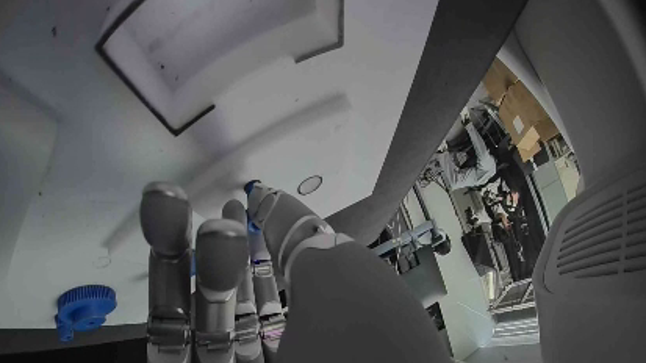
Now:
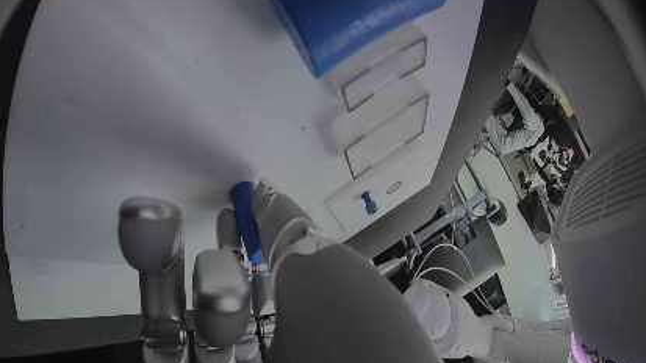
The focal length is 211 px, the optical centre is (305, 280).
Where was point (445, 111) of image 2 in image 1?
[399, 60]
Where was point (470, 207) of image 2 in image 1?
[415, 235]
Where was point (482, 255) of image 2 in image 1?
[425, 283]
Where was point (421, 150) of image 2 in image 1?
[356, 129]
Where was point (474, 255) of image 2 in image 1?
[417, 282]
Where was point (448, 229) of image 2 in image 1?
[392, 253]
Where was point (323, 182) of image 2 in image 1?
[148, 153]
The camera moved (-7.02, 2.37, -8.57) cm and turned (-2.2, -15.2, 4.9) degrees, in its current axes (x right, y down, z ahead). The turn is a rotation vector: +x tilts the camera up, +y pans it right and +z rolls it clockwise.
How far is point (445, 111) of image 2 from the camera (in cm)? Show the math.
Same point in image 1: (399, 60)
Lens distortion: too large to triangulate
Depth by eye ≈ 15.3 cm
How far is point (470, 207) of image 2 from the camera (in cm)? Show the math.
Same point in image 1: (415, 235)
Lens distortion: too large to triangulate
Depth by eye ≈ 124.5 cm
